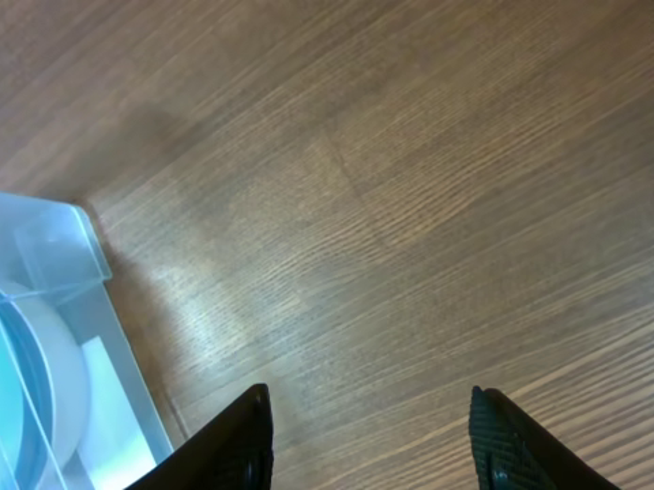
Please give the horizontal and the vertical move that line up the jaws with the container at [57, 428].
Answer: 225 millimeters to the left and 170 millimeters down to line up with the container.
